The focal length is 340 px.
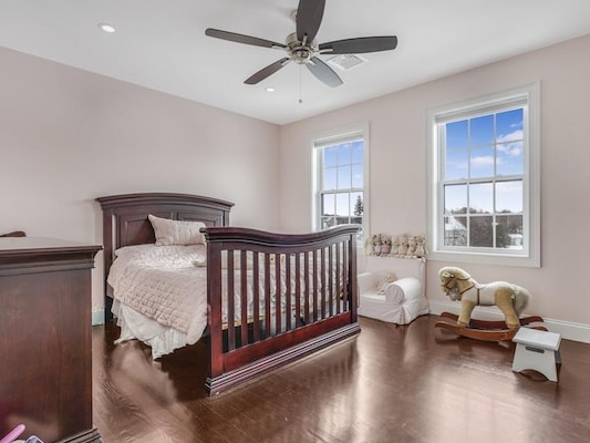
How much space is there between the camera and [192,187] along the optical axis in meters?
4.69

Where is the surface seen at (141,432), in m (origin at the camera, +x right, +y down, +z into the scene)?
(-0.80, 1.11, 1.79)

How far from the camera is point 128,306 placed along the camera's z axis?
319 cm

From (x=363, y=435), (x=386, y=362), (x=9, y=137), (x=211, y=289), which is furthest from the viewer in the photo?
(x=9, y=137)

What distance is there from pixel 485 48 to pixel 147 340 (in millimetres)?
4111

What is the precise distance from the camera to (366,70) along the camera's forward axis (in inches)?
144

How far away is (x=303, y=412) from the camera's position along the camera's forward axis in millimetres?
1957

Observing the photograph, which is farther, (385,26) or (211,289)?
(385,26)

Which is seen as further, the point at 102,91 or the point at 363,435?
the point at 102,91

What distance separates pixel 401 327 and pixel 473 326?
0.69 metres

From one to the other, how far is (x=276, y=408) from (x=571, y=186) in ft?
10.5

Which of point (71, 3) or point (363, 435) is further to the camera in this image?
point (71, 3)

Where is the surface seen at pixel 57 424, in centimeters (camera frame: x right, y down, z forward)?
(-105, 90, 152)

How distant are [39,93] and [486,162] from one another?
4.75 metres

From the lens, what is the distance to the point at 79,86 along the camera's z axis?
3.70m

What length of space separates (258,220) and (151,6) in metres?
3.39

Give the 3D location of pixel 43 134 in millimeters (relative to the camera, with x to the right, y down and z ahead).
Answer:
(-2533, -878, 3485)

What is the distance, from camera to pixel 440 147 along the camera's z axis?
403cm

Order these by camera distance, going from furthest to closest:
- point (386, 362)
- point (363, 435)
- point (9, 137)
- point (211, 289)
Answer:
point (9, 137), point (386, 362), point (211, 289), point (363, 435)

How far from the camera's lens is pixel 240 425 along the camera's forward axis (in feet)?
6.00

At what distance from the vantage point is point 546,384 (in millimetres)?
2231

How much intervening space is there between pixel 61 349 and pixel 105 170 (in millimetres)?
2850

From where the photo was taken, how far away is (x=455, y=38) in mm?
2999
